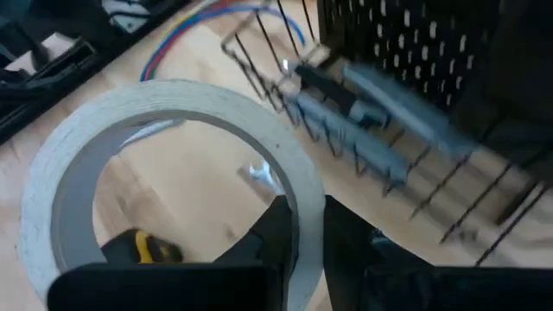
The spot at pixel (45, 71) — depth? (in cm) Along the camera's viewing axis, the spot at pixel (45, 71) is 46.4 cm out.
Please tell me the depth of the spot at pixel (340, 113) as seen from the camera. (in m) Seen from the camera, the spot at pixel (340, 113) lies at a depth of 0.286 m.
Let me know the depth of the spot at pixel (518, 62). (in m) In this image, the depth of the spot at pixel (518, 62) is roughly 0.122 m.
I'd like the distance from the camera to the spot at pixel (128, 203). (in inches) In this image, the depth of the spot at pixel (128, 203) is roughly 13.6 in.
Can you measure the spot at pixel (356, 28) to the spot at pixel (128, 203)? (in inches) The distance of the spot at pixel (356, 28) from the spot at pixel (128, 203) is about 13.4 in.
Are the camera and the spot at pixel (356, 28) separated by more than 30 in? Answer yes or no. No
